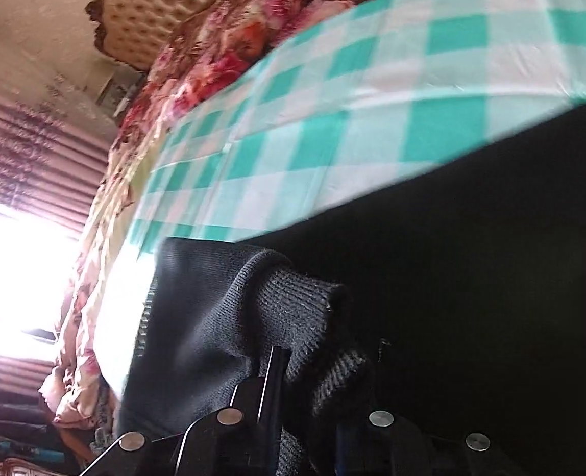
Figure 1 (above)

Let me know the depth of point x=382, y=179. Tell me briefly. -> 204mm or so.
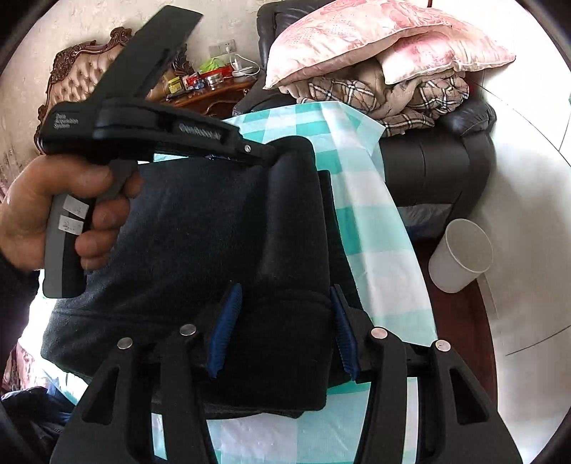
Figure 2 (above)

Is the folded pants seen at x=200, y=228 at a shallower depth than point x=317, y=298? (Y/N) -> N.
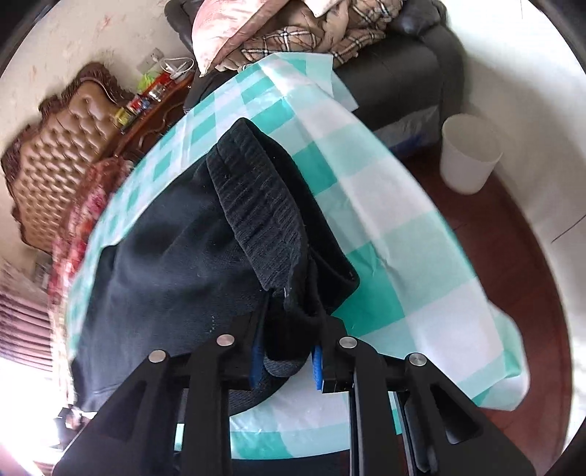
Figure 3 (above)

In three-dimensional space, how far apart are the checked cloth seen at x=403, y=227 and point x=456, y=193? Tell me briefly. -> Best guess: 807mm.
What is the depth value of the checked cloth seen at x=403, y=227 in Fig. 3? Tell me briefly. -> Around 143mm.
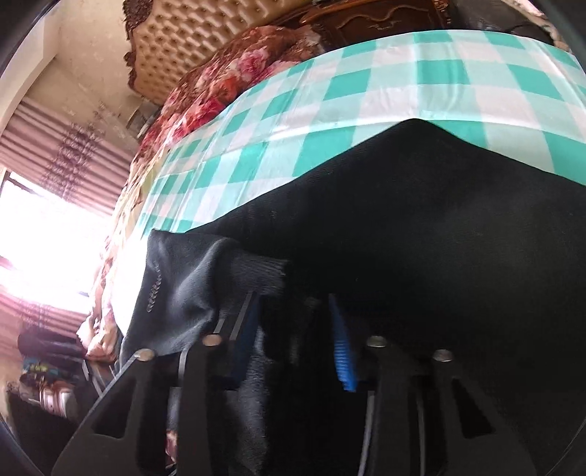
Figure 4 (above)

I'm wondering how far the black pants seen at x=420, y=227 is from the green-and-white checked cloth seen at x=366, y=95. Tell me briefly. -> Just about 170mm.
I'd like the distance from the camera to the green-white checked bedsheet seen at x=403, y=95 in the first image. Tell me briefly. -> Estimated at 218mm.
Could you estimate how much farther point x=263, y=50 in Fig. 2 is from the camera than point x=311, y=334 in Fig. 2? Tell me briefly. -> It's 718mm deeper.
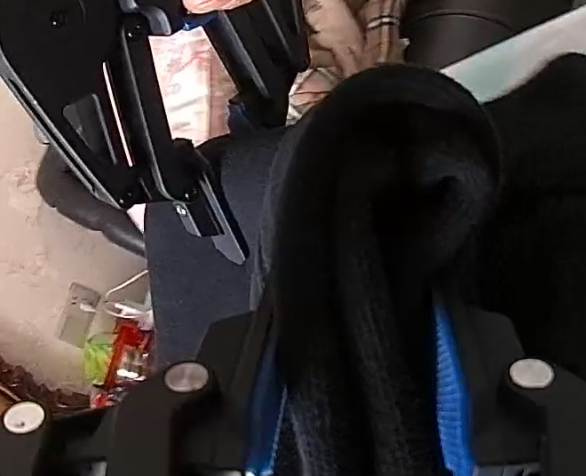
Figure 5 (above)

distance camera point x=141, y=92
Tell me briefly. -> Estimated at 177mm.
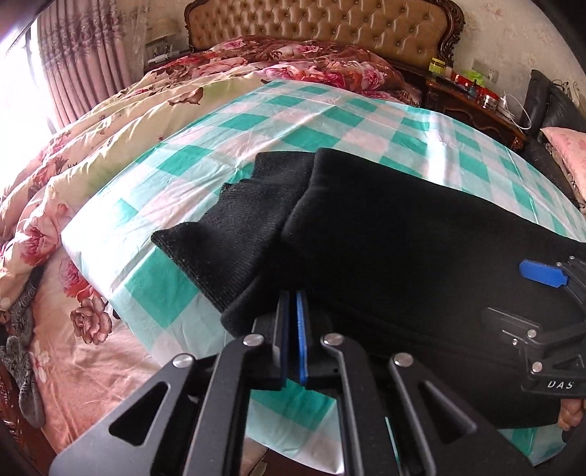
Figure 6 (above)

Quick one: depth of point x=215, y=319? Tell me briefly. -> Close to 136mm.
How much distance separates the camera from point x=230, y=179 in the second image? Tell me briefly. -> I'd estimate 172mm.
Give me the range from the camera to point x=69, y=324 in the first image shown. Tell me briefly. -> The camera is 1000mm from point x=69, y=324 in the first image shown.
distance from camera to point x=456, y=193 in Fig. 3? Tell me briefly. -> Close to 699mm.
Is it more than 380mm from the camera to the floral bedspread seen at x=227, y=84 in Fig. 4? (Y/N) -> Y.
